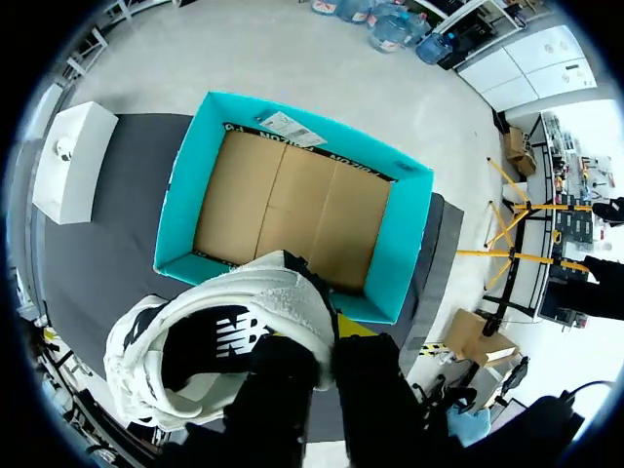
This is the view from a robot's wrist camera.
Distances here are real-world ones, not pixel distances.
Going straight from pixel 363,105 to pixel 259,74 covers 77 cm.
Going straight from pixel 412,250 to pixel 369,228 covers 14 cm.
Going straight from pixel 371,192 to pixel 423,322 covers 42 cm.
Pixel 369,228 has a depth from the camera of 45 cm.
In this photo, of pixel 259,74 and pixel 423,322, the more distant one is pixel 259,74.
